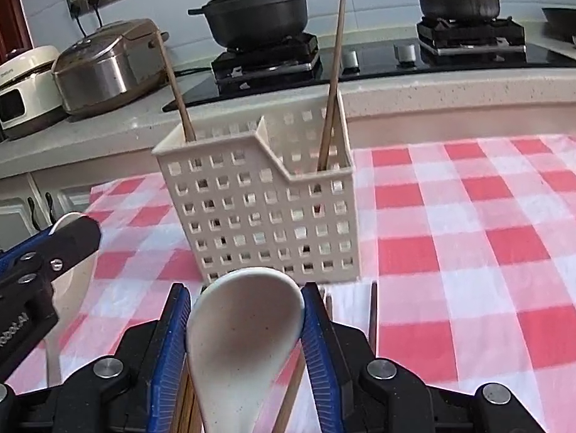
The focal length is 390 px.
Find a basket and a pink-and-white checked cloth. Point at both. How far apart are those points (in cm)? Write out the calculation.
Basket: at (248, 190), depth: about 29.3 cm
Pink-and-white checked cloth: at (520, 269), depth: about 27.0 cm
Gap across the image: about 24.7 cm
Depth gap = 29.3 - 27.0 = 2.3 cm
Distance = sqrt(gap across the image^2 + depth gap^2) = sqrt(24.7^2 + 2.3^2) = 24.8 cm
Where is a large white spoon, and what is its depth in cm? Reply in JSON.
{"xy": [245, 325], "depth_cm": 11.9}
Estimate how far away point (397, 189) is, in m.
0.44
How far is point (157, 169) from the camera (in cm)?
70.2
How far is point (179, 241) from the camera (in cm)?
46.1
